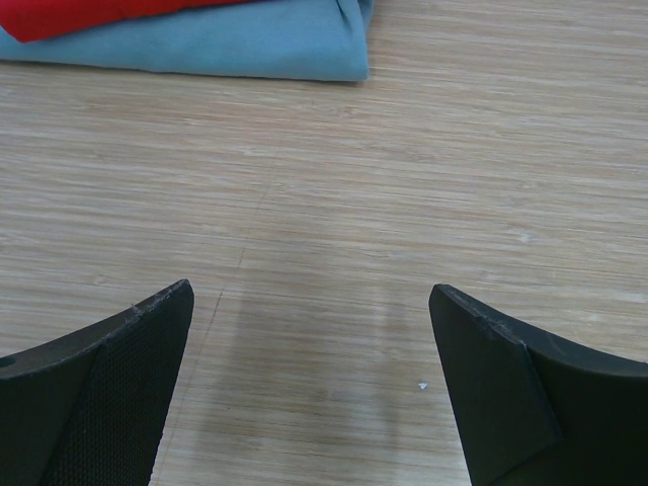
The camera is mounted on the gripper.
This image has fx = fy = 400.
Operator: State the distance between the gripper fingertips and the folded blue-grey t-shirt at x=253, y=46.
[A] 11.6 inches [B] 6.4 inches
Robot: [B] 6.4 inches
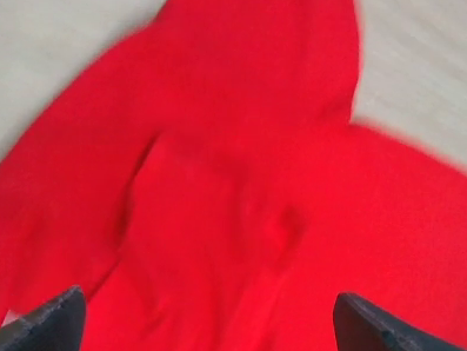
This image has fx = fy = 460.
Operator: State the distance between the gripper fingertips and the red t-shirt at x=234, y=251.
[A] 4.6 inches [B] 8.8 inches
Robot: [B] 8.8 inches
